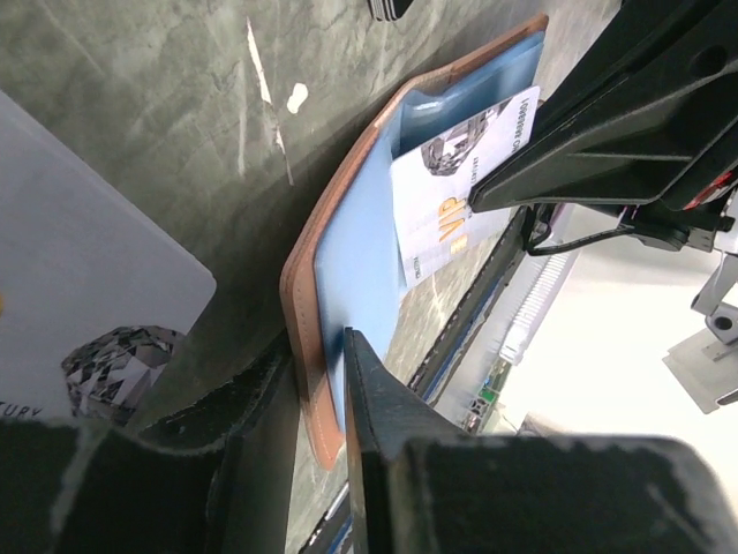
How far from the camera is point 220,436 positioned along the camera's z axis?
0.226ft

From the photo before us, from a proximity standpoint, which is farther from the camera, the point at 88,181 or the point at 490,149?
the point at 490,149

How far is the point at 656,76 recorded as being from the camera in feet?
0.523

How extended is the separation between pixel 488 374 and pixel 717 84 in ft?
2.670

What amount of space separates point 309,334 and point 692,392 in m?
0.848

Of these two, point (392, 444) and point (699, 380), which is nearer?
point (392, 444)

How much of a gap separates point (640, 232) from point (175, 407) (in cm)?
46.7

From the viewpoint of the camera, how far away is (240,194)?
10.9cm

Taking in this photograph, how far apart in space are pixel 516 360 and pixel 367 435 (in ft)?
2.651

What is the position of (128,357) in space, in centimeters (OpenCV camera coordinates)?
(-4.2, 1.4, 8.4)

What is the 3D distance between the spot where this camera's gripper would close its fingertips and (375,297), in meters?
0.028

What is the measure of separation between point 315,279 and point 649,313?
1556 mm

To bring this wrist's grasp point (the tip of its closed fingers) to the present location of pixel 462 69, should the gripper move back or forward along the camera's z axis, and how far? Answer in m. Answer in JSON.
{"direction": "forward", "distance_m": 0.022}

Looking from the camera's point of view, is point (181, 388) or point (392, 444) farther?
point (181, 388)

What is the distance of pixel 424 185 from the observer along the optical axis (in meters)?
0.168

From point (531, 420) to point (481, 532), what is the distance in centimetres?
259.2

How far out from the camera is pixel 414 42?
0.148m

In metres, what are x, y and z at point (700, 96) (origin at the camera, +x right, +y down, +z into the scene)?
(0.114, -0.062, 0.177)

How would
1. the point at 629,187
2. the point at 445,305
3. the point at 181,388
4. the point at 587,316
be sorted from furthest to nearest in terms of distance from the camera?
the point at 587,316
the point at 445,305
the point at 629,187
the point at 181,388

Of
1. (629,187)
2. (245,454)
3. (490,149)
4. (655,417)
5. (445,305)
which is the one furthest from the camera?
(655,417)

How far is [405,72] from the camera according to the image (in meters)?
0.152

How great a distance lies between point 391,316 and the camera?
0.198 m

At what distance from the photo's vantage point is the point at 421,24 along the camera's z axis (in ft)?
0.483

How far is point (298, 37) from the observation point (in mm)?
104

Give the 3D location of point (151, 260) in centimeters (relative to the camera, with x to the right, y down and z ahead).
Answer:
(-3.6, -0.3, 8.0)

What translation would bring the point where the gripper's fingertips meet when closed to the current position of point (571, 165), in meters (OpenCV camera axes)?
(0.088, -0.059, 0.038)

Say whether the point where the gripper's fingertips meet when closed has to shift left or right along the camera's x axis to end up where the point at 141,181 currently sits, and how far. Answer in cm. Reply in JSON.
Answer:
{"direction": "left", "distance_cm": 2.6}
